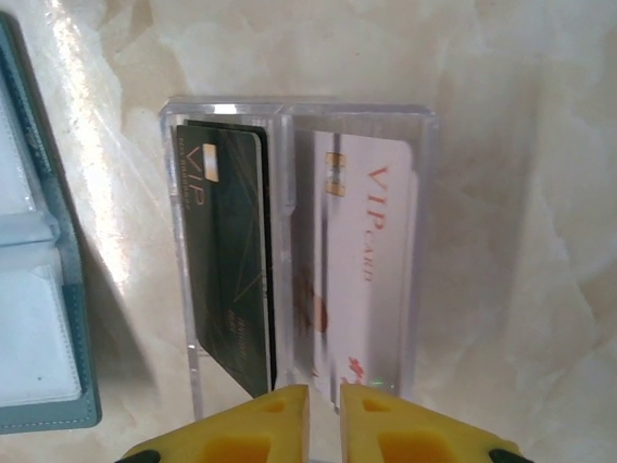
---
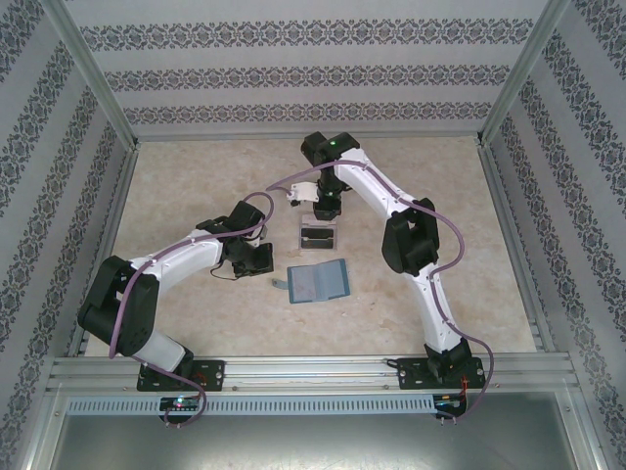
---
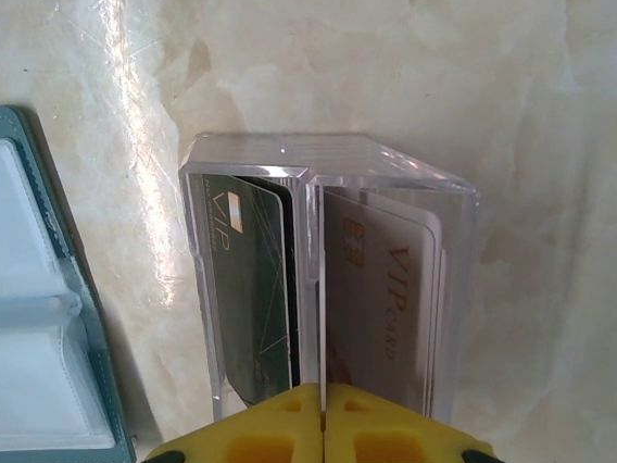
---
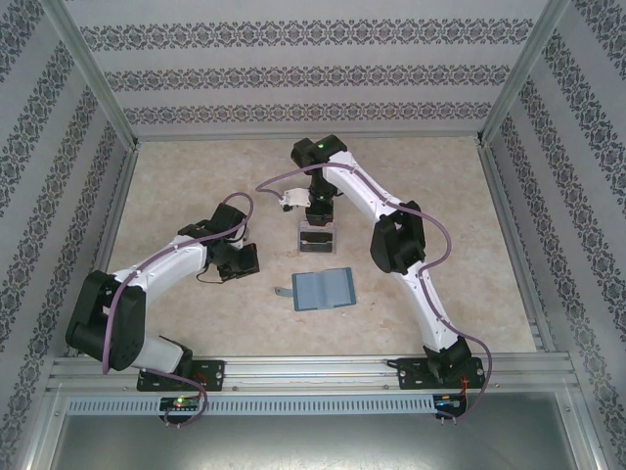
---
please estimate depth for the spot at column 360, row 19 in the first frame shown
Depth: 5.6 inches.

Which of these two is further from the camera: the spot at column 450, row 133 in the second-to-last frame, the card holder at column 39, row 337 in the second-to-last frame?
It's the card holder at column 39, row 337 in the second-to-last frame.

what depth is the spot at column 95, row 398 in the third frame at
It's 6.9 inches away.

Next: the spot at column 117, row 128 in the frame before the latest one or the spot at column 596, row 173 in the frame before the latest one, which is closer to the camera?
The spot at column 596, row 173 in the frame before the latest one is closest.

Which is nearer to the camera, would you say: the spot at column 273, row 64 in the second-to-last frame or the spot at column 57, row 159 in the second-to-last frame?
Looks like the spot at column 273, row 64 in the second-to-last frame.

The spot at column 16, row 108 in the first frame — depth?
That's 6.1 inches.

